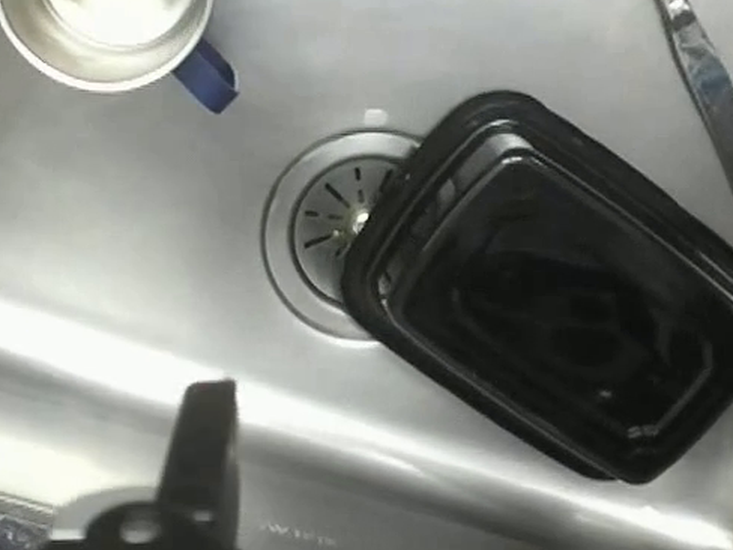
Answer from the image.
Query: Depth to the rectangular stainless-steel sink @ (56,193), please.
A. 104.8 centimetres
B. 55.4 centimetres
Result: B. 55.4 centimetres
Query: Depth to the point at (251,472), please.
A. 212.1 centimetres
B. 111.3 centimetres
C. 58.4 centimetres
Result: C. 58.4 centimetres
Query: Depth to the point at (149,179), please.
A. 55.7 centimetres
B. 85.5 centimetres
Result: A. 55.7 centimetres
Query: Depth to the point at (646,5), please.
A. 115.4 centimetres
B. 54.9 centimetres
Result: B. 54.9 centimetres
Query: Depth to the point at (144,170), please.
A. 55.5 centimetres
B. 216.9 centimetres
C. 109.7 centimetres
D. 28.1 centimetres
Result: A. 55.5 centimetres
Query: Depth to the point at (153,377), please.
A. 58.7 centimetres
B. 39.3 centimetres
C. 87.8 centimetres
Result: A. 58.7 centimetres
